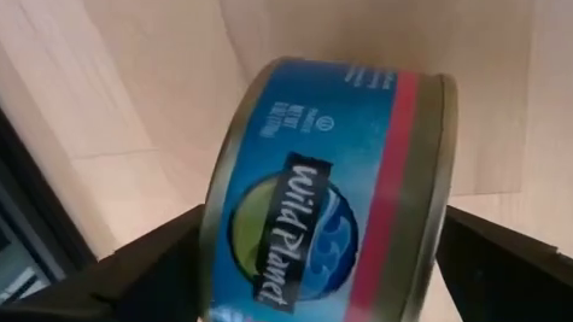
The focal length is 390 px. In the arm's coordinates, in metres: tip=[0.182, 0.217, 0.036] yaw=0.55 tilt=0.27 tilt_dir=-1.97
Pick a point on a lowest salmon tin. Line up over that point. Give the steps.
Lowest salmon tin: pixel (331, 187)
Going straight down, the gripper lands at: (331, 224)
Offset right in the image ~ 0.002 m
Offset up in the image ~ 0.028 m
Image right, in the arm's axes = (cos(yaw), sin(yaw)) = (cos(0.55), sin(0.55)) = (0.853, 0.523)
Image up, in the arm's axes = (-sin(yaw), cos(yaw)) = (-0.523, 0.853)
Move = offset right * image right + offset up * image up = 0.002 * (0.853, 0.523) + 0.028 * (-0.523, 0.853) = (-0.013, 0.025) m
New position = tip + move = (0.182, 0.217) + (-0.013, 0.025) = (0.169, 0.242) m
Length of the move = sqrt((-0.013)**2 + 0.025**2) = 0.028 m
Lined up before moving (within 0.02 m)? 0.028 >= 0.02, so no
